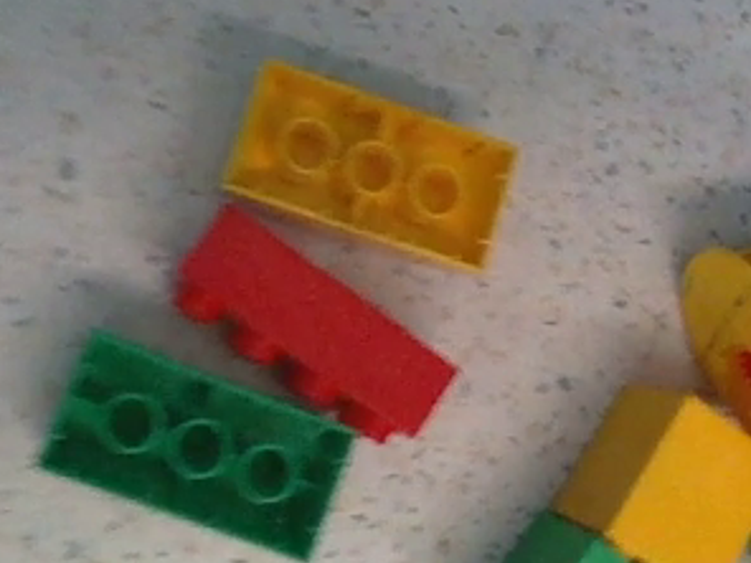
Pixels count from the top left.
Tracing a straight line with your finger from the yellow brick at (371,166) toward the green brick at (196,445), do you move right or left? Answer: left
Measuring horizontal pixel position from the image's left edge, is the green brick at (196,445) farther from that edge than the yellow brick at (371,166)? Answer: no
